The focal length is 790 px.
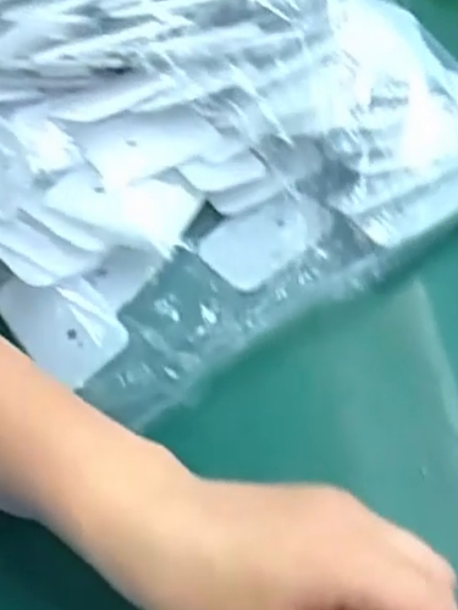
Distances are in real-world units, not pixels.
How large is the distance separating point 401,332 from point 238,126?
0.14m

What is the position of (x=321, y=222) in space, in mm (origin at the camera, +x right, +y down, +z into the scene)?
(50, -44, 417)

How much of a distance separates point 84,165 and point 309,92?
12.4 centimetres

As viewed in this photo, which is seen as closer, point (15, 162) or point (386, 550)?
point (386, 550)

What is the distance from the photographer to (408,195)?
1.302 feet

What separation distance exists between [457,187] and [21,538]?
267mm

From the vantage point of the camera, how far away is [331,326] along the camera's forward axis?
39.7 centimetres

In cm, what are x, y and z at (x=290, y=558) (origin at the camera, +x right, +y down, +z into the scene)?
(2.0, 8.2, 26.1)

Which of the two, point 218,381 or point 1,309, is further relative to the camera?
point 1,309

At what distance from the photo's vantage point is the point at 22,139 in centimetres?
41.3

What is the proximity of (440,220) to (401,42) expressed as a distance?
0.10 meters

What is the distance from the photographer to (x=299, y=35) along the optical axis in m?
0.44

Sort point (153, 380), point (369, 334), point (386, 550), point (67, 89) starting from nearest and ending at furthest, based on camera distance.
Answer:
point (386, 550) → point (153, 380) → point (369, 334) → point (67, 89)

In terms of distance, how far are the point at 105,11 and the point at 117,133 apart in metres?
0.07

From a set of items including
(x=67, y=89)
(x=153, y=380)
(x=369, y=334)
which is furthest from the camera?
(x=67, y=89)

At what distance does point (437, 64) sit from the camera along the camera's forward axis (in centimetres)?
43.2

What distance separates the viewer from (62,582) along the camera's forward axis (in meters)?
0.35

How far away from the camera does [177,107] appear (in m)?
0.42

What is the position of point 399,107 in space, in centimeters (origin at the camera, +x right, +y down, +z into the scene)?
(9.0, -10.4, 40.8)

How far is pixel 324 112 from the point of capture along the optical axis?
0.40 m

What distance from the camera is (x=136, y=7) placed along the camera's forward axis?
0.41m

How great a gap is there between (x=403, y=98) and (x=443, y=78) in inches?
1.46
